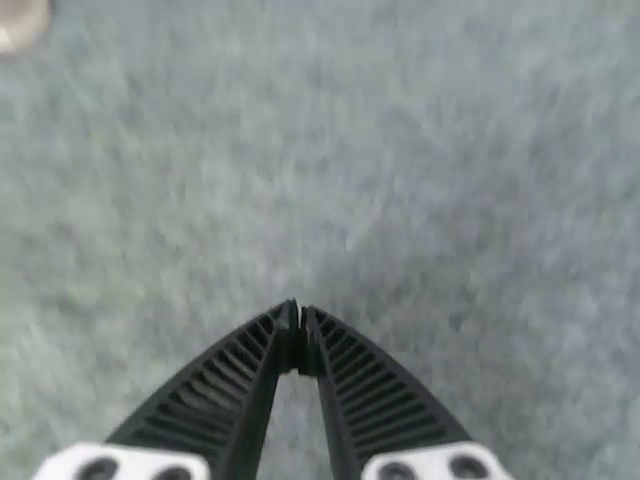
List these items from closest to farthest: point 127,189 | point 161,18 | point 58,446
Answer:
point 58,446 < point 127,189 < point 161,18

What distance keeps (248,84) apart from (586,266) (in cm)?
15.9

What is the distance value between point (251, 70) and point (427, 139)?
85 mm

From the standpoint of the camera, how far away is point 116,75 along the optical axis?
0.666 feet

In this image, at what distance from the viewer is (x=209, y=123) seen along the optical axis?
0.196 metres

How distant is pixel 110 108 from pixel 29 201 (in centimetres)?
5.1

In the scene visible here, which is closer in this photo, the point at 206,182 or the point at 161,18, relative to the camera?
the point at 206,182

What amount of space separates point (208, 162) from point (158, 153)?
0.071 feet

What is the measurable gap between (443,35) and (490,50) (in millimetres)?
23

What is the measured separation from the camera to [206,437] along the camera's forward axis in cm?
8.2

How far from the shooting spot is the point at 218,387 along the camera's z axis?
94mm

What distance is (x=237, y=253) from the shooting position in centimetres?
17.7

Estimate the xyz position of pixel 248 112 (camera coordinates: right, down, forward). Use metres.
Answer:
(-0.036, -0.056, 0.197)

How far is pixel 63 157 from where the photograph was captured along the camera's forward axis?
189 millimetres

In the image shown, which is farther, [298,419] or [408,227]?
[408,227]

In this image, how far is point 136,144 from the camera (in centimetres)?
19.2

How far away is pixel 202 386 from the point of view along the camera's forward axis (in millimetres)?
94

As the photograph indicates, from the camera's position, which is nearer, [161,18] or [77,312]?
[77,312]

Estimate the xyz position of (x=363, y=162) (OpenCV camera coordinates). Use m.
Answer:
(0.014, -0.033, 0.189)

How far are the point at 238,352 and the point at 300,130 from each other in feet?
0.377

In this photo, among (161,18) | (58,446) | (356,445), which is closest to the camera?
(356,445)

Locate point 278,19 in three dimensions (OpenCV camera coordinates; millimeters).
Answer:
(-24, -105, 214)

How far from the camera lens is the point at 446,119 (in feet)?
0.640
